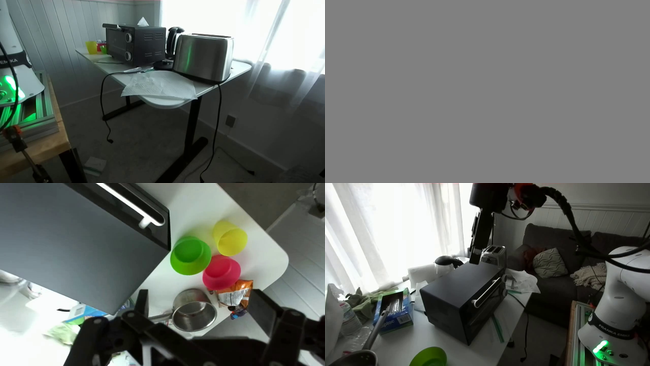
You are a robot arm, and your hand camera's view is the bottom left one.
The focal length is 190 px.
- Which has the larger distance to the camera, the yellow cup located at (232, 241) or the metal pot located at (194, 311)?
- Between the yellow cup located at (232, 241) and the metal pot located at (194, 311), the one lying at greater depth is the metal pot.
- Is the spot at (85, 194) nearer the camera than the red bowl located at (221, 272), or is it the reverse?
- Of the red bowl located at (221, 272) and the spot at (85, 194), the one nearer the lens is the spot at (85, 194).
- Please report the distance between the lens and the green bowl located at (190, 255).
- The z-distance from the camera to the green bowl located at (190, 255) is 57.8 centimeters.
